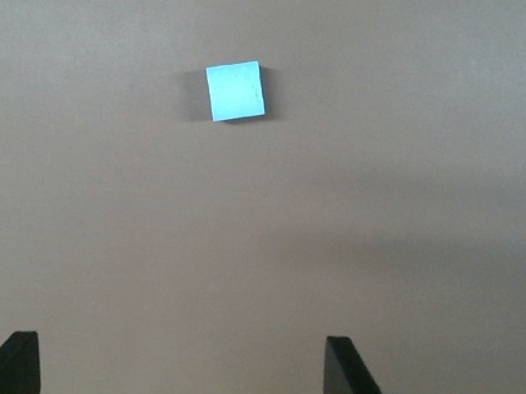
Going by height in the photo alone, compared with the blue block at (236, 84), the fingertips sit lower.
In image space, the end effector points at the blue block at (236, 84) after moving up.
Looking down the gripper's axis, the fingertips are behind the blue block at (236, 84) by 39.0 centimetres.
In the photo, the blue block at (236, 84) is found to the right of the gripper.
